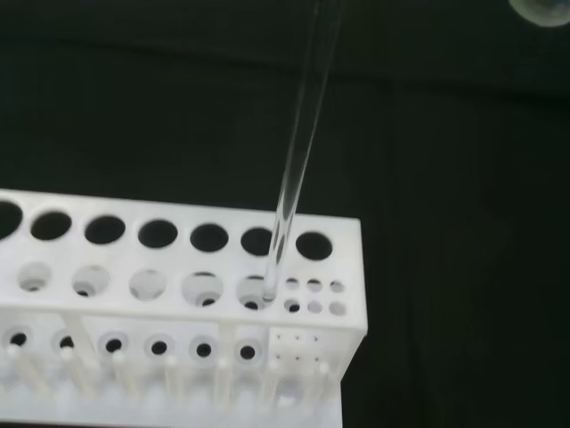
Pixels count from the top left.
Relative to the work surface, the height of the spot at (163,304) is 8.8 centimeters.
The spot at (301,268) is 8.7 centimeters above the work surface.
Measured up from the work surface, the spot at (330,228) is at 8.8 centimeters.
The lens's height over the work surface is 34.7 centimeters.
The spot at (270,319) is 8.7 centimeters above the work surface.
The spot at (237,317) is 8.8 centimeters above the work surface.
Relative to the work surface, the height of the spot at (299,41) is 0.0 centimeters.
